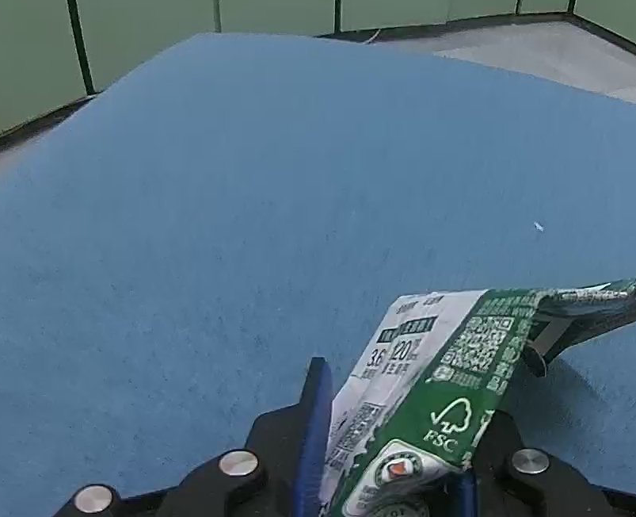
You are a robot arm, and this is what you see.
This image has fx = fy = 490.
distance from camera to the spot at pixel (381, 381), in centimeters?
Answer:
about 10.7 centimeters
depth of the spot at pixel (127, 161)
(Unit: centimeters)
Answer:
about 25.7 centimeters
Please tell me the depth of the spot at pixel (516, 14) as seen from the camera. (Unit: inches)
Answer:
about 74.4 inches
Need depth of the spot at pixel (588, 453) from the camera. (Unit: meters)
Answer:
about 0.131 meters
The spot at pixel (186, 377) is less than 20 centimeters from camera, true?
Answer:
yes
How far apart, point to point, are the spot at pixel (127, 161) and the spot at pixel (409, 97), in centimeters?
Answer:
about 17.8 centimeters
